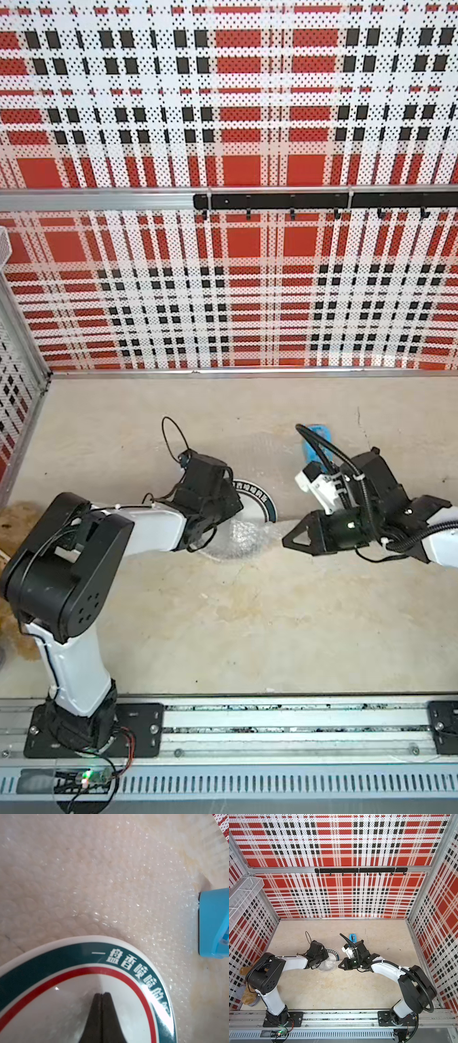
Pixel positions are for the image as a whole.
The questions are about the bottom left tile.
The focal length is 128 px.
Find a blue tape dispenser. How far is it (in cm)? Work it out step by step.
Location: (213, 923)
Opposite edges: (228, 888), (228, 957)
Span in the image = 957 − 888 = 69 px
Actual span ≈ 9.4 cm
Depth = focal length × actual span / span in the image = 128 × 9.4 / 69 = 17.4 cm
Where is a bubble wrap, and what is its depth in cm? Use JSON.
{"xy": [54, 883], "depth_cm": 8.7}
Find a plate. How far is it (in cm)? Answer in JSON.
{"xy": [34, 972], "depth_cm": 7.3}
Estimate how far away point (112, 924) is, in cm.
11.0
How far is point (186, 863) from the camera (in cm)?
18.3
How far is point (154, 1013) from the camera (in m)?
0.12
